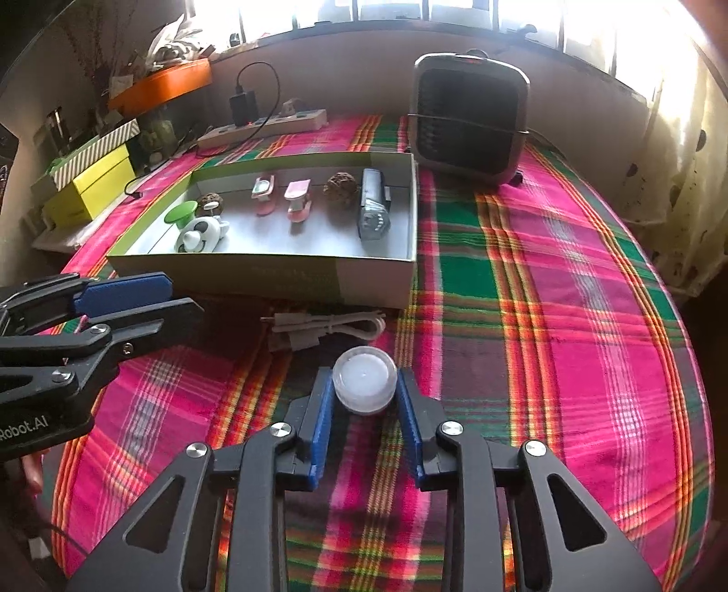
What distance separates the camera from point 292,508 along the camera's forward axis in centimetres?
9.2

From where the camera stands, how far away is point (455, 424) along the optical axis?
78mm

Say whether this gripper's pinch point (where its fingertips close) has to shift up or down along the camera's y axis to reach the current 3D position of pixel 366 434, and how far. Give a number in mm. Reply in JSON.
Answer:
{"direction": "down", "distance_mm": 20}

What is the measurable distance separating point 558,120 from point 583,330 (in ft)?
1.742

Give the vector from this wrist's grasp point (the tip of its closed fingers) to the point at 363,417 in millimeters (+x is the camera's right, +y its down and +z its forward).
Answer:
(0, 14, -11)

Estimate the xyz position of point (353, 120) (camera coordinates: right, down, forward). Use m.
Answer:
(-0.016, -0.341, 0.438)

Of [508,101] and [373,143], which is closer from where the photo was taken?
[508,101]

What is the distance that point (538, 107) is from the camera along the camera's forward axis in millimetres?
372

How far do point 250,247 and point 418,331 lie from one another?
13.9 cm

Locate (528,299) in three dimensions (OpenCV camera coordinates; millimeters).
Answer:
(105, -4, 155)

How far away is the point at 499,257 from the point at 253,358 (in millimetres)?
173

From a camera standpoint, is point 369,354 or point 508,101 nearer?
point 369,354

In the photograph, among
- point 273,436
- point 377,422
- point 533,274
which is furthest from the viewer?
point 533,274

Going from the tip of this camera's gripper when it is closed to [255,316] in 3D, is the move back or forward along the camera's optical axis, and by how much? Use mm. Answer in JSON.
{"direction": "forward", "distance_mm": 28}

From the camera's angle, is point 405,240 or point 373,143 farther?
point 373,143

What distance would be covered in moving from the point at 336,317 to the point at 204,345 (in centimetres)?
8.2

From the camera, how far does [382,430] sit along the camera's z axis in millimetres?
114

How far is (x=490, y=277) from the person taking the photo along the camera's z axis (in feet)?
0.552

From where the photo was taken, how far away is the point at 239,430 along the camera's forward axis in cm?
11.5

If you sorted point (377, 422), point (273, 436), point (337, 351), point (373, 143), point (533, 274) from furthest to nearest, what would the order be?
point (373, 143) → point (533, 274) → point (337, 351) → point (377, 422) → point (273, 436)

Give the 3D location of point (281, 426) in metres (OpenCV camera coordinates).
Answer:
(-0.025, 0.038, 0.079)

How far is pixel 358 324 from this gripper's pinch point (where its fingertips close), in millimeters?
33

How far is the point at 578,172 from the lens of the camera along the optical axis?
0.316 m

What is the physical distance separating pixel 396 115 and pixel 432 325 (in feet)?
1.630

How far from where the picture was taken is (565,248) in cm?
18.7

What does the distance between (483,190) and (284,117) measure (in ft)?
1.261

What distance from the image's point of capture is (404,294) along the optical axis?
0.476 feet
